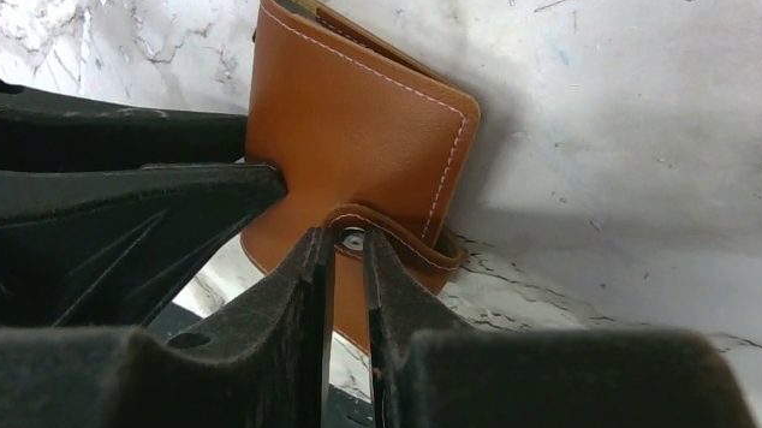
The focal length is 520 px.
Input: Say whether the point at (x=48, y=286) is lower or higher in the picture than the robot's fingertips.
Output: Lower.
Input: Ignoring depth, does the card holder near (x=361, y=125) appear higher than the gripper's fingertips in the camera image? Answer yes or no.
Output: Yes.
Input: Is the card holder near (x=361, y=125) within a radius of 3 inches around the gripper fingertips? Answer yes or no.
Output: Yes.
